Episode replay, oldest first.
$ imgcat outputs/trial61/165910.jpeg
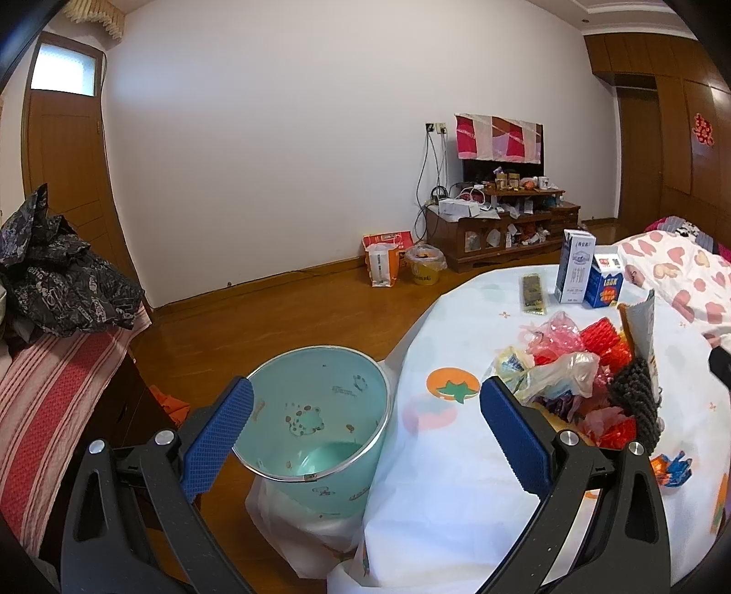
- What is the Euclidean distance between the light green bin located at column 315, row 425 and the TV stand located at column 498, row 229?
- about 1.89m
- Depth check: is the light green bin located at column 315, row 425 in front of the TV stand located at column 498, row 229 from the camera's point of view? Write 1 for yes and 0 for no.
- 1
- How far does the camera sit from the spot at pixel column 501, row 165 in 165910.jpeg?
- about 1.90m
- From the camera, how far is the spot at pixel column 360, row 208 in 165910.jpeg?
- about 2.00m
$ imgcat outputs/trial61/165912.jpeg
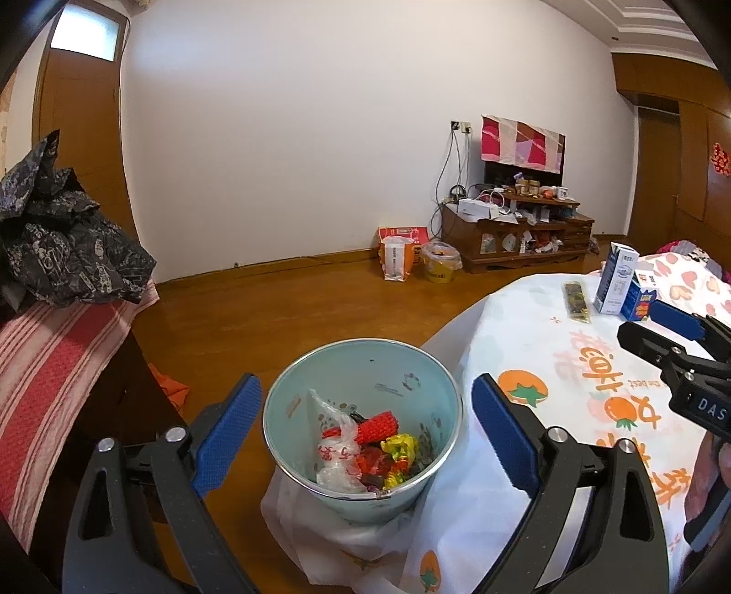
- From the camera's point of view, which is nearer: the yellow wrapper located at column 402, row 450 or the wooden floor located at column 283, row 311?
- the yellow wrapper
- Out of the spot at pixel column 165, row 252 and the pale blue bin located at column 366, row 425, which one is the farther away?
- the spot at pixel column 165, row 252
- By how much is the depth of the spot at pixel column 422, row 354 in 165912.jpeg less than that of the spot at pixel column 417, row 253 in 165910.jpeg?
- 1.47m
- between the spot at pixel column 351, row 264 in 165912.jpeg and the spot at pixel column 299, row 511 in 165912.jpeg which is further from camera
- the spot at pixel column 351, row 264 in 165912.jpeg
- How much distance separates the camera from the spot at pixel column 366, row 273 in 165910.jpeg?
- about 2.07m
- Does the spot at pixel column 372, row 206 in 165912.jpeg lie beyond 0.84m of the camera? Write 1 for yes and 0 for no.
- 1
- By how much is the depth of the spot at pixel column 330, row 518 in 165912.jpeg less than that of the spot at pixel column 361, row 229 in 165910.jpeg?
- 1.75m
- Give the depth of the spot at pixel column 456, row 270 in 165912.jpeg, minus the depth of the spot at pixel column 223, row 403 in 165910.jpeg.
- 1.80m
